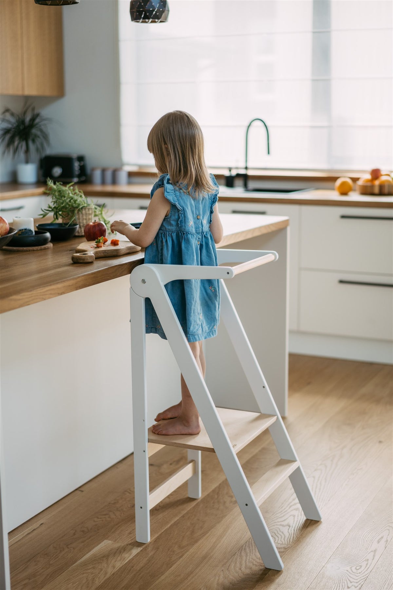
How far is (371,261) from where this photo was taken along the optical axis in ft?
11.8

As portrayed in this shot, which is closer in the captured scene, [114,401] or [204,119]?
[114,401]

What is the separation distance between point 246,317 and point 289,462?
975 millimetres

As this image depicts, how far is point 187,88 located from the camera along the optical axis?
4.54 metres

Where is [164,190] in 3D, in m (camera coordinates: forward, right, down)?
(1.82, -0.09, -0.28)

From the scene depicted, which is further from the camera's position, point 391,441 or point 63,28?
point 63,28

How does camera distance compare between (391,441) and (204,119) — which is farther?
(204,119)

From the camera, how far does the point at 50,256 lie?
1937 millimetres

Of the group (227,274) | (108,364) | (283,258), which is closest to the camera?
(227,274)

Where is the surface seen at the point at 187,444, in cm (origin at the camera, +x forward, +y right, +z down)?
(189, -3, 42)

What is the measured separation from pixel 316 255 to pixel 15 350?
216 cm

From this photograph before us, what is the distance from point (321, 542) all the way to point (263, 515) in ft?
0.77

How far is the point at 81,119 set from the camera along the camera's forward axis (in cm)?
486

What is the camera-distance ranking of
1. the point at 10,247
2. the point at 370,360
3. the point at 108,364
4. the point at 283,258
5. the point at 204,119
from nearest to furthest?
the point at 10,247 → the point at 108,364 → the point at 283,258 → the point at 370,360 → the point at 204,119

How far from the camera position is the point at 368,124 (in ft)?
13.3

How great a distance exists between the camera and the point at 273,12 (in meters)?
4.17

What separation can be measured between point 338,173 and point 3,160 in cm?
233

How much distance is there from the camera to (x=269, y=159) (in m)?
4.42

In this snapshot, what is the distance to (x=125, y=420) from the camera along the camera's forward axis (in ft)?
8.33

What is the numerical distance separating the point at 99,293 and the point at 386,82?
254 centimetres

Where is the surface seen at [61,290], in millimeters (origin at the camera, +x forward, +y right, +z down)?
(1600, -321, -11)

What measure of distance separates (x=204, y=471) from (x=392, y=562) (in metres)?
0.78

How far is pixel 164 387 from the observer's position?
2.73 meters
